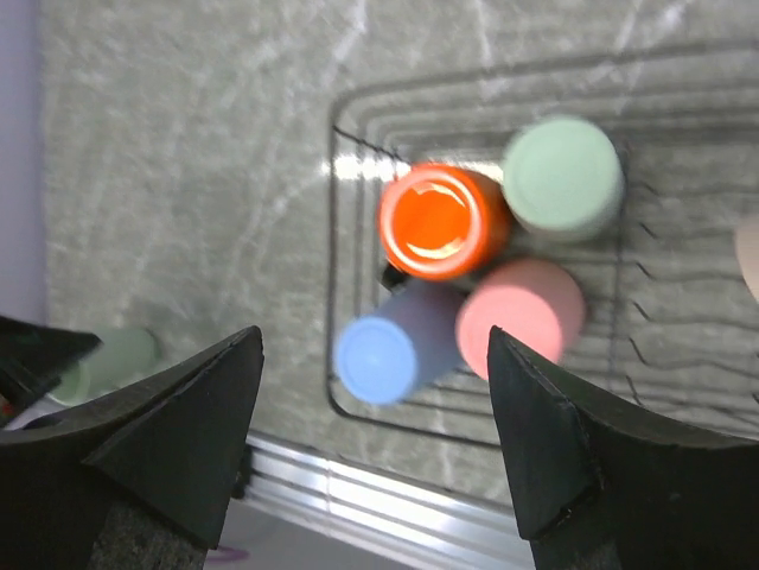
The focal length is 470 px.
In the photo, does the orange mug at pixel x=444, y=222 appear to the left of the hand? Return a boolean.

False

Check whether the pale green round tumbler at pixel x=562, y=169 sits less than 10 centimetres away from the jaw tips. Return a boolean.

False

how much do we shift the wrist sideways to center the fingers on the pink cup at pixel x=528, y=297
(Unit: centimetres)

Right 8.5 centimetres

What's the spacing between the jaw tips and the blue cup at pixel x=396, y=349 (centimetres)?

About 15.2 centimetres

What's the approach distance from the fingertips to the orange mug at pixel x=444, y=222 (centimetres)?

About 16.0 centimetres

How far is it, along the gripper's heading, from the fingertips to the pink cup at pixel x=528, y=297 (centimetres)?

About 8.5 centimetres

